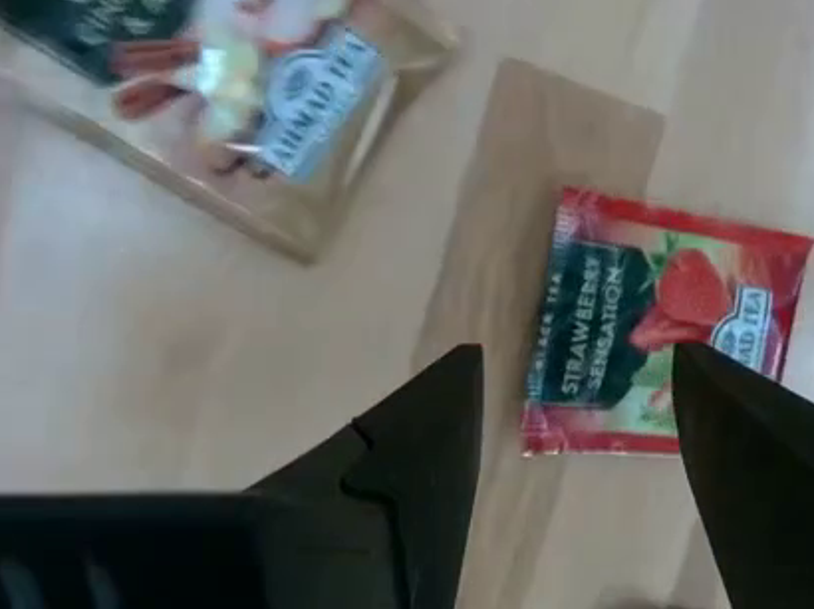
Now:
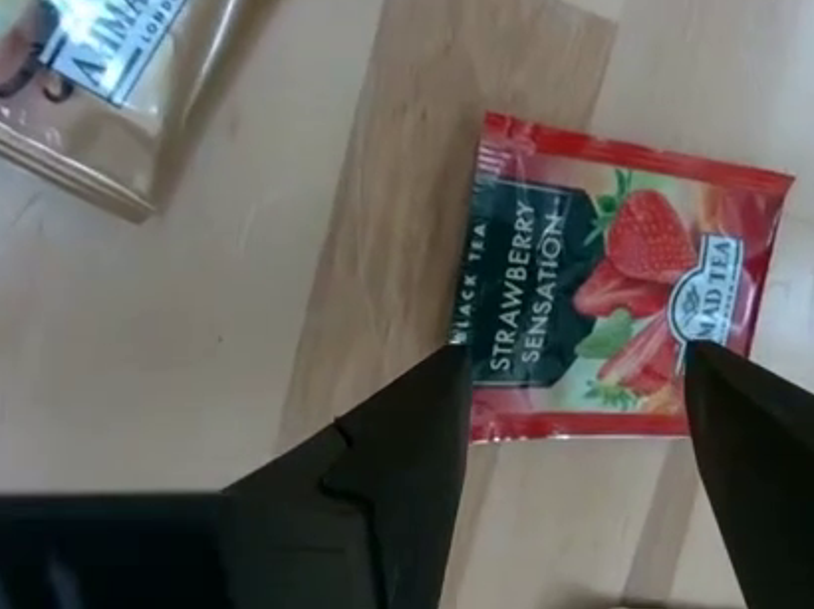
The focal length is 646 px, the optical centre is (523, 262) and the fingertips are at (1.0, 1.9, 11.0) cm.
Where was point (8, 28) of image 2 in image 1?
[233, 129]
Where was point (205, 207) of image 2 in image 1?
[353, 258]
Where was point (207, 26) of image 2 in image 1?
[363, 125]
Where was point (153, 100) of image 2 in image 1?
[322, 177]
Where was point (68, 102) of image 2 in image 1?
[265, 179]
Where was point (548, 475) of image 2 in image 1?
[608, 485]
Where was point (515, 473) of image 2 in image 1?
[580, 482]
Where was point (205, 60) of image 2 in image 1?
[360, 149]
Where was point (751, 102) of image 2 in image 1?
[777, 177]
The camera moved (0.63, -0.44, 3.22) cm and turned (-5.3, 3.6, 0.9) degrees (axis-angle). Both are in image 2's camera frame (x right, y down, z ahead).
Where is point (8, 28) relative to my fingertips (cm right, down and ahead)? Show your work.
Match in image 1: (233, 129)
Lens distortion: small
Without the rotation = (233, 129) rotated by (5.3, -3.6, -0.9) degrees = (172, 65)
Parallax in x = 172 - 8 = 164 px
Pixels from centre = 172 - 523 = -351 px
Depth = (focal length · move right - pixels from centre · move ahead) / parallax = (646 · 0.63 - (-351) · 3.22) / 164 = (406.98 - (-1130.22)) / 164 = 1537.2 / 164 = 9.4 cm
Right of the camera = (x - centre x) · depth / focal length = (8 - 523) · 9.4 / 646 = -7.5 cm
Down from the camera = (y - centre y) · depth / focal length = (28 - 262) · 9.4 / 646 = -3.4 cm
Offset = (right, down, depth) - fingertips = (-7.5, -3.4, 9.4) - (1.0, 1.9, 11.0) = (-8.5, -5.3, -1.6) cm
If I closed now, would that point be between the fingertips? no
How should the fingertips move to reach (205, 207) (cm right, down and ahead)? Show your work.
Match in image 1: (353, 258)
Lens distortion: small
Without the rotation = (353, 258) rotated by (5.3, -3.6, -0.9) degrees = (307, 200)
Parallax in x = 307 - 205 = 102 px
Pixels from centre = 307 - 523 = -216 px
Depth = (focal length · move right - pixels from centre · move ahead) / parallax = (646 · 0.63 - (-216) · 3.22) / 102 = (406.98 - (-695.52)) / 102 = 1102.5 / 102 = 10.8 cm
Right of the camera = (x - centre x) · depth / focal length = (205 - 523) · 10.8 / 646 = -5.3 cm
Down from the camera = (y - centre y) · depth / focal length = (207 - 262) · 10.8 / 646 = -0.9 cm
Offset = (right, down, depth) - fingertips = (-5.3, -0.9, 10.8) - (1.0, 1.9, 11.0) = (-6.3, -2.8, -0.2) cm
If I closed now, would that point be between the fingertips? no
